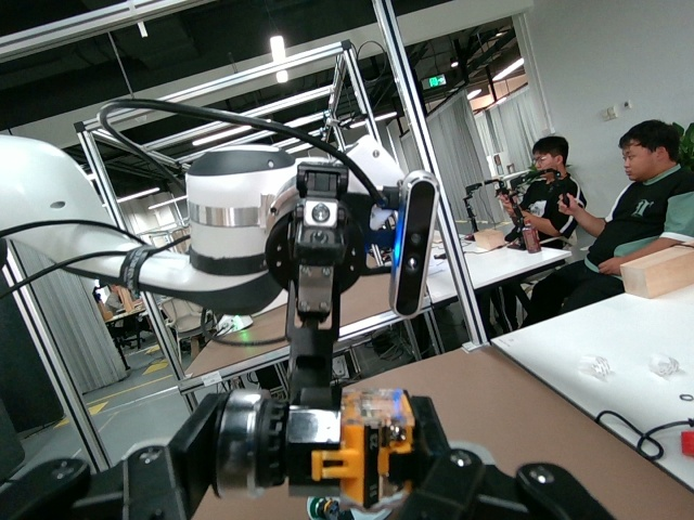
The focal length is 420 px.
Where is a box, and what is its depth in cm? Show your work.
Pixel: (654, 275)
Endpoints: (655, 253), (667, 291)
Size in the image = √((667 − 655)² + (291 − 253)²) = 40 px
True size ≈ 11.4 cm
Distance = focal length × true size ÷ size in the image = 420 × 11.4 ÷ 40 = 119.7 cm
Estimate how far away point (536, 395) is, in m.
0.915
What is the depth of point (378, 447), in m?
0.130
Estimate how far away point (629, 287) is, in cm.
126.4
